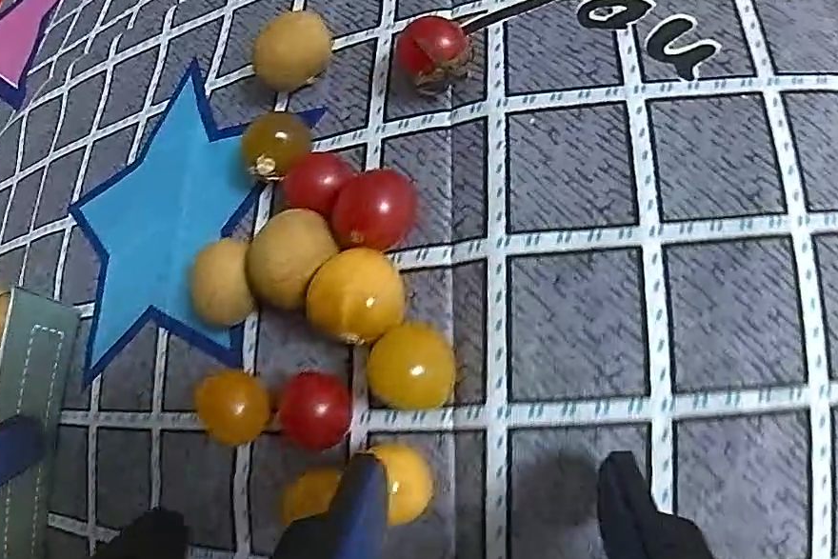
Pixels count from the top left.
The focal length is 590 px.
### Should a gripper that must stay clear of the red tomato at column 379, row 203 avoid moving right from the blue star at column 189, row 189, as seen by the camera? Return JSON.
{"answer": "yes"}

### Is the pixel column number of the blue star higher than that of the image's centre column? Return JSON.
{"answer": "no"}

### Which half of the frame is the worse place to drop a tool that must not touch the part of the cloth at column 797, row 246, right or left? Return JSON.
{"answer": "right"}

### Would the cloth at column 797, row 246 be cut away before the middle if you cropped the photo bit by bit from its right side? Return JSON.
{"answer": "yes"}

